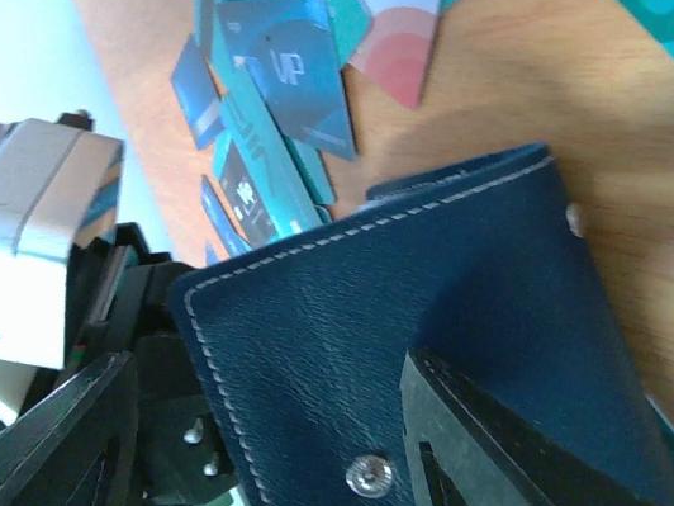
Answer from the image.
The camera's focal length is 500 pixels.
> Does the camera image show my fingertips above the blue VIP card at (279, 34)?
No.
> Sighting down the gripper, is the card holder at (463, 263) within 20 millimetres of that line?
no
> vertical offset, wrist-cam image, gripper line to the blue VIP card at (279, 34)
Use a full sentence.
In end-effector coordinates, the vertical delta from the gripper's pointing axis to the blue VIP card at (279, 34) is 49 millimetres up.
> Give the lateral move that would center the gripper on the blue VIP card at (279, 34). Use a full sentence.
The sideways correction needed to align the end effector with the blue VIP card at (279, 34) is 3 millimetres to the right.
